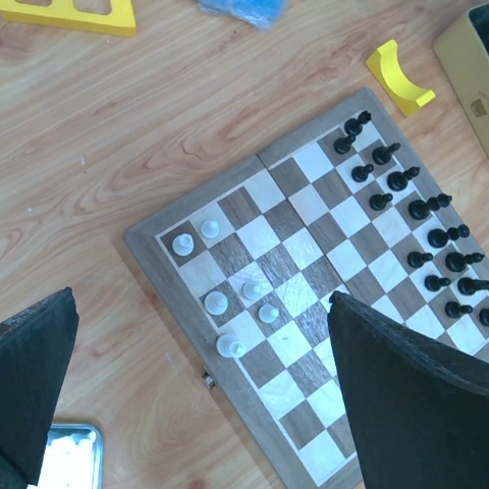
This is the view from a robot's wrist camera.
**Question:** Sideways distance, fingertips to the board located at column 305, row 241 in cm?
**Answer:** right by 9.0 cm

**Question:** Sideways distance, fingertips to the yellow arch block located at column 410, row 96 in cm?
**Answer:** right by 21.2 cm

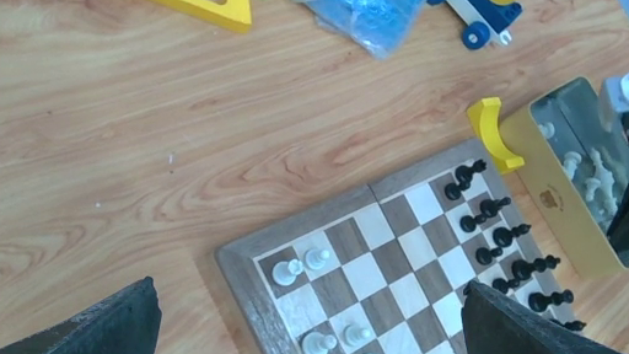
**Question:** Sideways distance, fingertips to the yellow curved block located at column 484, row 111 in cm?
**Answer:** right by 17.1 cm

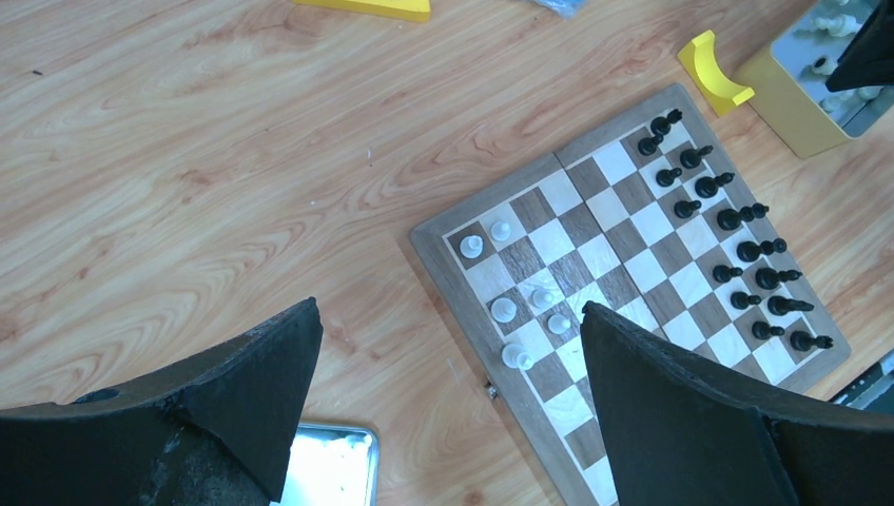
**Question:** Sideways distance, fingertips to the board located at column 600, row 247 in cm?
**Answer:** right by 12.3 cm

